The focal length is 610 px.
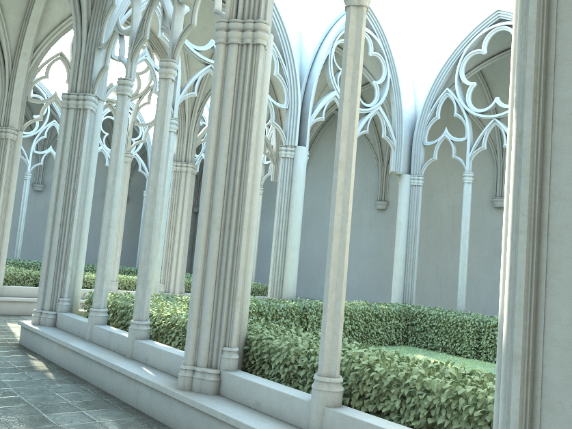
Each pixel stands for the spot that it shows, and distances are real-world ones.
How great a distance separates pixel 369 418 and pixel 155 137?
450cm

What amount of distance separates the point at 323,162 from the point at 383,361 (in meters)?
19.4

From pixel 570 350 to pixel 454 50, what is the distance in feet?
41.1

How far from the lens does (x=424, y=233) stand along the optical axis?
1987cm

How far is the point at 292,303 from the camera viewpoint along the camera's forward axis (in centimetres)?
1146

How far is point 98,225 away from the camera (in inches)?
1096

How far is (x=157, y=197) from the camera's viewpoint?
745 cm

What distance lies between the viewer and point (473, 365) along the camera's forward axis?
37.0 ft

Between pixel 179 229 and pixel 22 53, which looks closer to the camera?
pixel 22 53

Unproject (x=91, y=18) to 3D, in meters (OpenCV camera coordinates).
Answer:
(-3.19, -3.22, 9.79)

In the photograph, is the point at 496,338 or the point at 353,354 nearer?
the point at 353,354

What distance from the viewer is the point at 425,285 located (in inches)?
772

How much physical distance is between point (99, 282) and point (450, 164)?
1376 centimetres

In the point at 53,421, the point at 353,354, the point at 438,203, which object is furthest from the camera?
the point at 438,203

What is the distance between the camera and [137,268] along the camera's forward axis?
23.5 metres

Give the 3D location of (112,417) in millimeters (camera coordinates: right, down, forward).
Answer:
(-1701, 1990, 5974)

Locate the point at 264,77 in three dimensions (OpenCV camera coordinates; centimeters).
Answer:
(-22, -145, 636)

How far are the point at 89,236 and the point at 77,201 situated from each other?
19.0 meters

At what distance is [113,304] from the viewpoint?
29.1ft

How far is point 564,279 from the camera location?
3.20 m

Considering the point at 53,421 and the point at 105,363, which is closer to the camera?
the point at 53,421

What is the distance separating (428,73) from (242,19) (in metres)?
11.3

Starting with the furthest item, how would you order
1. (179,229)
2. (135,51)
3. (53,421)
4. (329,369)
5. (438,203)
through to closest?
(438,203) → (179,229) → (135,51) → (53,421) → (329,369)
